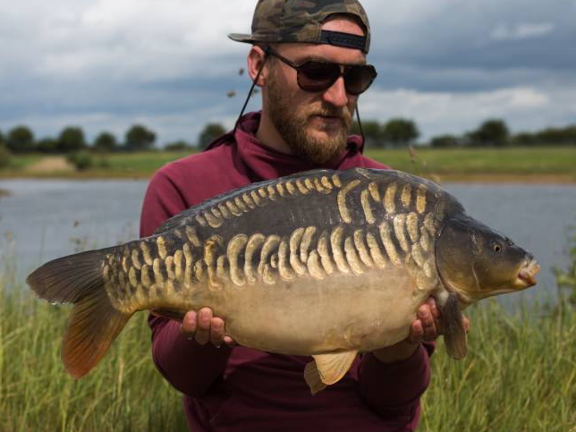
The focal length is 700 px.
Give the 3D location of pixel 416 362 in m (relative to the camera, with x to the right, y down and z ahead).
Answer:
(0.37, 0.43, 2.04)

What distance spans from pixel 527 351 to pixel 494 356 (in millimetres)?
194

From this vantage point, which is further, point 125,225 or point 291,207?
point 125,225

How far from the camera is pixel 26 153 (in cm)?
6340

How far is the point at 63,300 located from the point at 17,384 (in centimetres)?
159

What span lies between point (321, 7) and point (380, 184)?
2.59ft

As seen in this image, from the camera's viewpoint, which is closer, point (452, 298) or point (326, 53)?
point (452, 298)

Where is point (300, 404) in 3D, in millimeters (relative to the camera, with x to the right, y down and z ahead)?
(35, 550, 2050)

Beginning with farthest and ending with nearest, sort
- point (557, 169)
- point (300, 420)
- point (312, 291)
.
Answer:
point (557, 169) → point (300, 420) → point (312, 291)

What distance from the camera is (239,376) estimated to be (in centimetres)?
211

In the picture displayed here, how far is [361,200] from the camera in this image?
65.4 inches

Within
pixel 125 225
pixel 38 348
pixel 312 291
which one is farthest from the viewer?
pixel 125 225

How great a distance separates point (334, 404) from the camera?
2.08m

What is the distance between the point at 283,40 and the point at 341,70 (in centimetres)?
22

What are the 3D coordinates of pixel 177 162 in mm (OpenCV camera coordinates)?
(-360, -175, 2290)

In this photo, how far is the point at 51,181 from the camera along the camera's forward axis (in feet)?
145

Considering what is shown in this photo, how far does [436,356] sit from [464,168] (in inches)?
1138

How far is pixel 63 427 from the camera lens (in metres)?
2.63

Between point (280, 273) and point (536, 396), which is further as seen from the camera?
point (536, 396)

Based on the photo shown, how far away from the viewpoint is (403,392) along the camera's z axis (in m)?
2.03

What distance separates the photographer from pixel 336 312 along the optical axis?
162 cm

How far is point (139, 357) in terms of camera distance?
12.0ft

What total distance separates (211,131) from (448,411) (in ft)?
8.04
